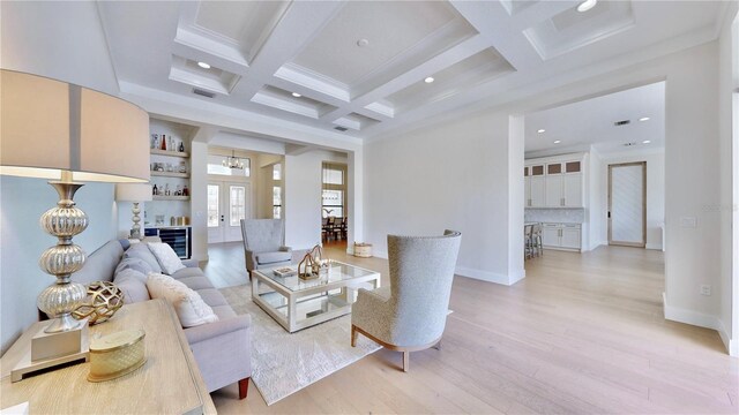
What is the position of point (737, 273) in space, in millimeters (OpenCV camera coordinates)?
(2785, 503, 2074)

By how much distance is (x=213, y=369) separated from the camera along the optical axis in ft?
5.19

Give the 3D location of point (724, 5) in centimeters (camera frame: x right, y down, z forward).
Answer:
(293, -167, 226)

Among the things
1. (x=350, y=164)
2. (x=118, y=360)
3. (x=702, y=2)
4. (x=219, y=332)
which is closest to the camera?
(x=118, y=360)

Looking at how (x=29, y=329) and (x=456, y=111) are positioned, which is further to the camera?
(x=456, y=111)

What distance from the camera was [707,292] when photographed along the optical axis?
2670mm

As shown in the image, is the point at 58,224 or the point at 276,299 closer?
the point at 58,224

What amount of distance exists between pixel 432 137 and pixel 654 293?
392 centimetres

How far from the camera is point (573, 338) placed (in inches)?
98.5

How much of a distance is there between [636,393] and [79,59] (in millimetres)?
4349

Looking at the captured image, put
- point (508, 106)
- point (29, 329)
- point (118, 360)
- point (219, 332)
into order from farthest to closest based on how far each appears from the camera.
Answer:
point (508, 106) > point (219, 332) > point (29, 329) > point (118, 360)

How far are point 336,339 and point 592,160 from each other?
335 inches

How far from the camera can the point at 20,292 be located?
109 cm

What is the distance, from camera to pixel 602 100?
4.35 meters

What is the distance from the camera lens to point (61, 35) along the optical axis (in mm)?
1592

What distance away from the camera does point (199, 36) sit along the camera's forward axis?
287 cm

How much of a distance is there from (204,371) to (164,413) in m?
1.01

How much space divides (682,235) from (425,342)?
9.67 feet

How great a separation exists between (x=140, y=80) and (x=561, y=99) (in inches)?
217

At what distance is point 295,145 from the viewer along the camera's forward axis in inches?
274

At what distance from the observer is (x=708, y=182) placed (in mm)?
2645

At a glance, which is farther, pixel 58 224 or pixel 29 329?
pixel 29 329

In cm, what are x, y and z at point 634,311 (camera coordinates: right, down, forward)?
(298, 117, 308)
